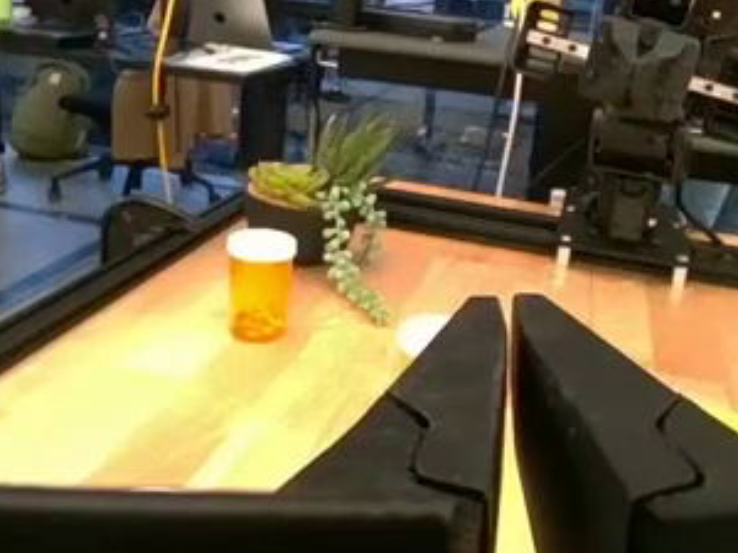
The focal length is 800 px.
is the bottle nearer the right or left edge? left
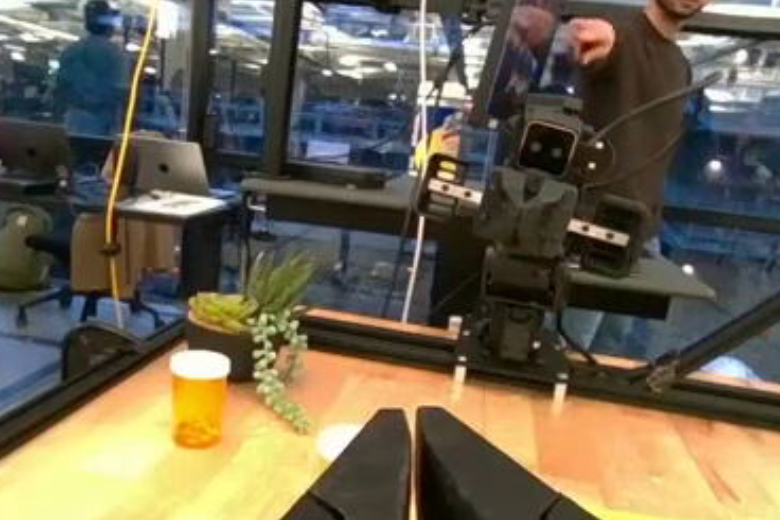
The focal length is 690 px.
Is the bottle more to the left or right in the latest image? left
